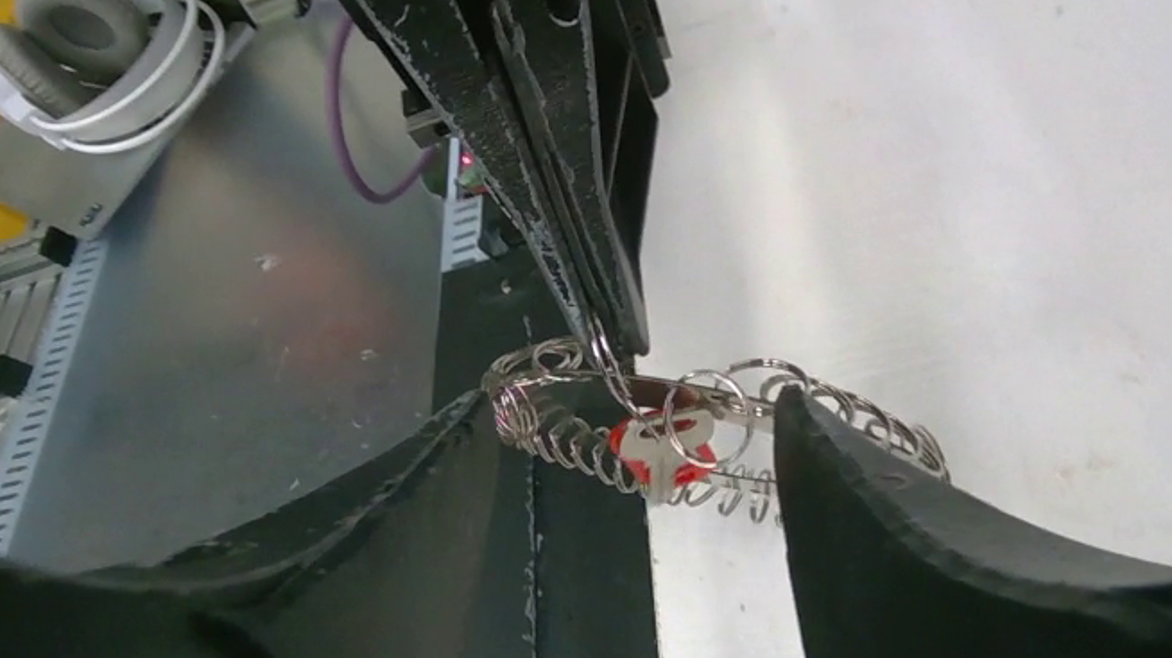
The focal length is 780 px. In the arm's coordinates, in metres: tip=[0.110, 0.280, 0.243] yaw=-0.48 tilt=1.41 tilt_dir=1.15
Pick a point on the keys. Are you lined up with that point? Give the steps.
Keys: pixel (671, 450)
Going straight down, the gripper lands at: (697, 478)
Error right in the picture: about -0.005 m
Error up in the picture: about 0.006 m
Picture right, in the arm's axes = (cos(yaw), sin(yaw)) = (cos(-0.48), sin(-0.48)) = (0.887, -0.462)
Picture up, in the arm's axes = (-sin(yaw), cos(yaw)) = (0.462, 0.887)
Move = error right * picture right + error up * picture up = -0.005 * (0.887, -0.462) + 0.006 * (0.462, 0.887) = (-0.002, 0.008) m
Goal = tip + move = (0.110, 0.280) + (-0.002, 0.008) = (0.108, 0.288) m
Length of the move = sqrt((-0.002)^2 + 0.008^2) = 0.008 m
Lined up (within 0.02 m)? 0.008 < 0.02, so yes
